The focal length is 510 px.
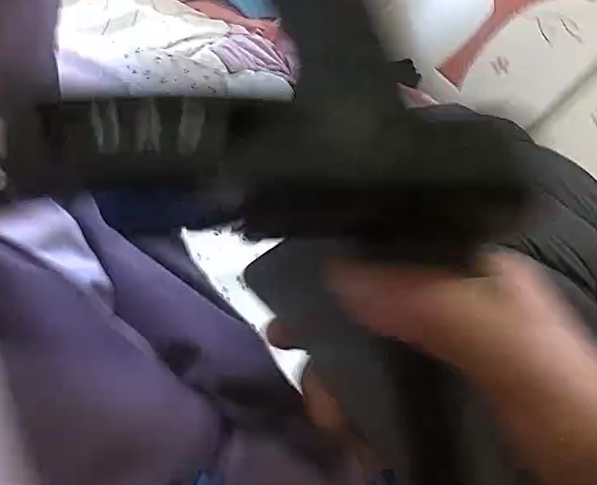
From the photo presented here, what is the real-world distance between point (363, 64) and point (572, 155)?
121.0 cm

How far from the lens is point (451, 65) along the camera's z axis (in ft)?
4.265

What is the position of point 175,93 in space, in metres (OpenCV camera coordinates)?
(-0.033, -0.043, 0.136)

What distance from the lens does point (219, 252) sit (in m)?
0.448

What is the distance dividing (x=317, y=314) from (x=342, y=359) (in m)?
0.017

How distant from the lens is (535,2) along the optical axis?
115.8 centimetres

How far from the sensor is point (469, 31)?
1266mm

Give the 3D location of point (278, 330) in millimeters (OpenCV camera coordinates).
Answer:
(-7, 30, 175)

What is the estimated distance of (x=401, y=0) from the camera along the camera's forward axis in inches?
53.54

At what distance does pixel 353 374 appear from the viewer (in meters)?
0.159

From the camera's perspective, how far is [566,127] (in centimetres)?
114.0

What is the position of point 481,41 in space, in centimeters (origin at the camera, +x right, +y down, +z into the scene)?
(48.2, -56.5, 124.9)

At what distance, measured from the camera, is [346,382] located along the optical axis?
161 mm

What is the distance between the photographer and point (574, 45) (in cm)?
111.2
